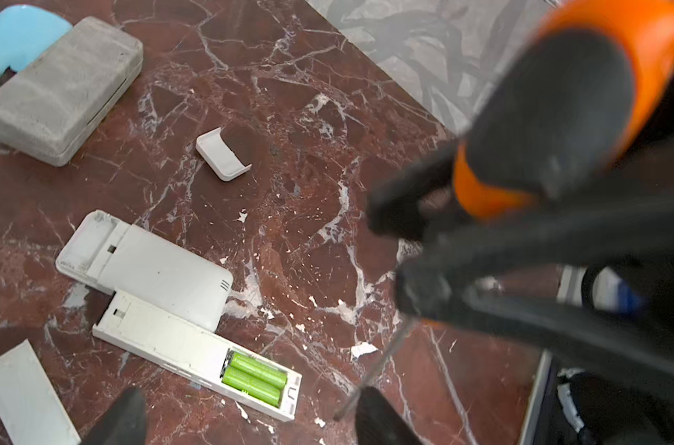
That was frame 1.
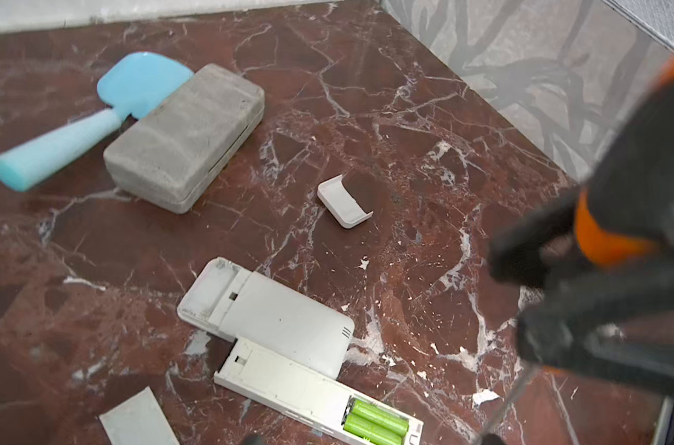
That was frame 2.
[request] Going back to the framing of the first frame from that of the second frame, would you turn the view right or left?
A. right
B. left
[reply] A. right
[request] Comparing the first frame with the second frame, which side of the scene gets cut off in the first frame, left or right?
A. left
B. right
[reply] A. left
